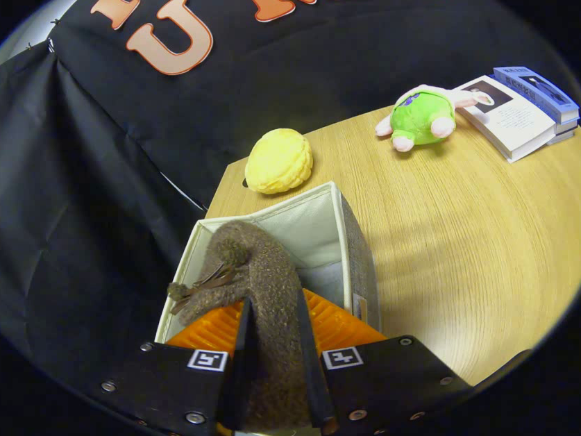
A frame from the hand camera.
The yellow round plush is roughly 14cm across.
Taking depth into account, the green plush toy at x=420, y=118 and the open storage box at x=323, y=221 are 28cm apart.
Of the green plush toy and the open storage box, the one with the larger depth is the green plush toy.
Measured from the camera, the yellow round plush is 45cm away.
